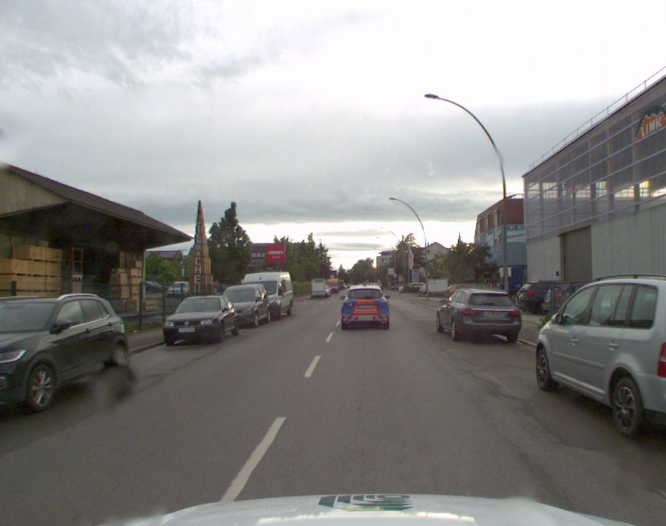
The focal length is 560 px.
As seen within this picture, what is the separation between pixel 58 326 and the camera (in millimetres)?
8370

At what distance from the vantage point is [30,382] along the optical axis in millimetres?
7430

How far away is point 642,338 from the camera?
17.0ft

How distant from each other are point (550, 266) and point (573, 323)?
44351 millimetres

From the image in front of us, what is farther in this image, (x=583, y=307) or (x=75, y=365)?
(x=75, y=365)

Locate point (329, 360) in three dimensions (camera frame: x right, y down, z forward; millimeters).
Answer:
(-40, 1976, 11328)

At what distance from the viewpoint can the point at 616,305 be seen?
588 centimetres

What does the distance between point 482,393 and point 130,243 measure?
121 ft

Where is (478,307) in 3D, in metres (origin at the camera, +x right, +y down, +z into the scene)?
(3.84, 1.18, 14.47)

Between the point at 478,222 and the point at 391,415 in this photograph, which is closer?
the point at 391,415

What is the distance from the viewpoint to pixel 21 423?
703cm

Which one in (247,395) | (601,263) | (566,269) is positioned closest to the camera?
(247,395)

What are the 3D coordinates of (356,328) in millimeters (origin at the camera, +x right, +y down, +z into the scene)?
(833, 2244, 19013)

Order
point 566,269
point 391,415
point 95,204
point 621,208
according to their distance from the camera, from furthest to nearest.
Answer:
point 566,269
point 621,208
point 95,204
point 391,415

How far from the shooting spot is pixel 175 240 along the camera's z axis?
42.8m

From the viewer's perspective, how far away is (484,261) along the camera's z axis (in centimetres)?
6650

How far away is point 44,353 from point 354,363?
17.5ft

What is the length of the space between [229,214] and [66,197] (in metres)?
24.3

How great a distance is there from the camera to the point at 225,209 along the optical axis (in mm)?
49940

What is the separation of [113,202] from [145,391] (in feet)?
105

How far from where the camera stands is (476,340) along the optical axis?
579 inches

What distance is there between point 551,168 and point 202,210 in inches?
1185

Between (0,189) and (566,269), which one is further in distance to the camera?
(566,269)
